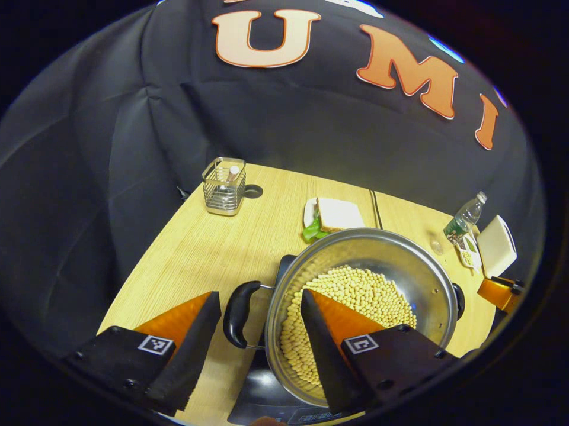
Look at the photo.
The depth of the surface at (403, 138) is 45 centimeters.
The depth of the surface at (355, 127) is 47 centimeters.
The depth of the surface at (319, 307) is 12 centimeters.
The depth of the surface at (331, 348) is 7 centimeters.
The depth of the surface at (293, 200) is 52 centimeters.
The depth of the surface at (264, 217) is 45 centimeters.
